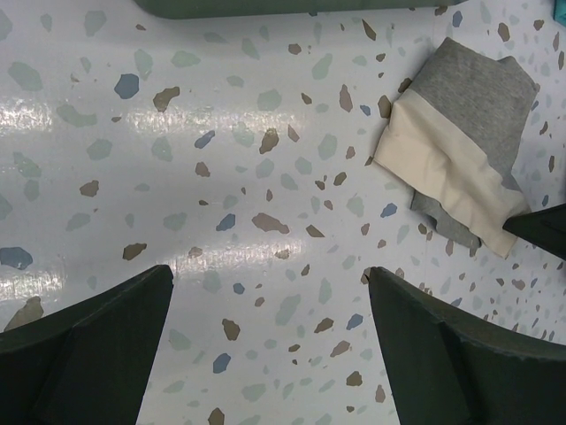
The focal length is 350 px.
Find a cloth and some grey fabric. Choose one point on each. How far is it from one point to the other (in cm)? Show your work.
Cloth: at (451, 139), depth ≈ 28.3 cm
Grey fabric: at (486, 95), depth ≈ 27.1 cm
Gap in the image plane ≈ 4.0 cm
Depth gap = 28.3 - 27.1 = 1.2 cm
Straight-line distance = √(gap in the image plane² + depth gap²) = √(4.0² + 1.2²) = 4.2 cm
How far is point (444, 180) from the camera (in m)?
0.31
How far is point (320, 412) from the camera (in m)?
0.30
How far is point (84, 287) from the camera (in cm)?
20.4
